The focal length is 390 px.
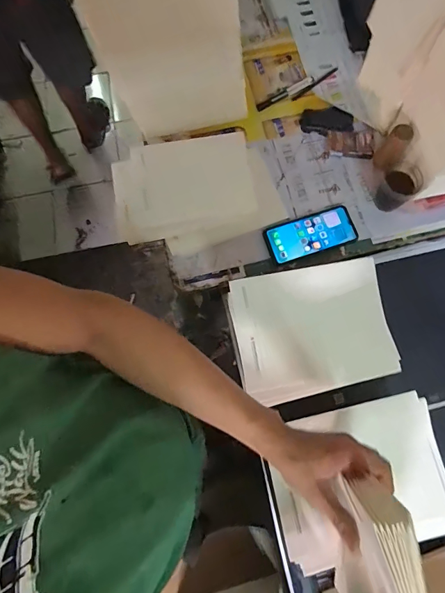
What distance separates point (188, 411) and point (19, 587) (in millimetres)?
206

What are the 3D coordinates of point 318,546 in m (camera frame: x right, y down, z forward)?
(0.130, 0.325, 0.535)

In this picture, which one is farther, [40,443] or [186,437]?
[186,437]

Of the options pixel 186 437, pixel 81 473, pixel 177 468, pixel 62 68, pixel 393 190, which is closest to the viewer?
pixel 81 473

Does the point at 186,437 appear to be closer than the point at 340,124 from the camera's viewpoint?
Yes

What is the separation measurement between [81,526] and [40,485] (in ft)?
0.188

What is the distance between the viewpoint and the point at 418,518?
1.720 feet

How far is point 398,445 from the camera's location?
517 millimetres

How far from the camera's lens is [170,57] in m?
0.706

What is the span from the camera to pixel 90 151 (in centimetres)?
190.0

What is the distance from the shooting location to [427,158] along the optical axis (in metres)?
0.652

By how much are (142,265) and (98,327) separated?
1.380 meters

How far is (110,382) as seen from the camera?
1.371 feet

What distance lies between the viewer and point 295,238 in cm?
73.0

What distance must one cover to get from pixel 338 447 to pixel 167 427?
18.7 cm

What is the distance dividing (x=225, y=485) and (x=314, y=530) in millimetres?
747

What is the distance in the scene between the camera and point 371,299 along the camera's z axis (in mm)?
553

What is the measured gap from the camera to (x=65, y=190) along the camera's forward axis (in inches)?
72.04

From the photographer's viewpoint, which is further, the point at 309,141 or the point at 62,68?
the point at 62,68

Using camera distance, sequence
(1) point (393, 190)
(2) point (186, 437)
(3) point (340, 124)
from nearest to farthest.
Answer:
1. (2) point (186, 437)
2. (1) point (393, 190)
3. (3) point (340, 124)

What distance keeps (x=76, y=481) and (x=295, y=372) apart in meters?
0.327

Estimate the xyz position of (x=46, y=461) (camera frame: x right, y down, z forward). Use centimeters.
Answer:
(-11.8, 11.0, 28.8)

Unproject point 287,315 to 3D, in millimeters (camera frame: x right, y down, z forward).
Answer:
(99, 26, 573)
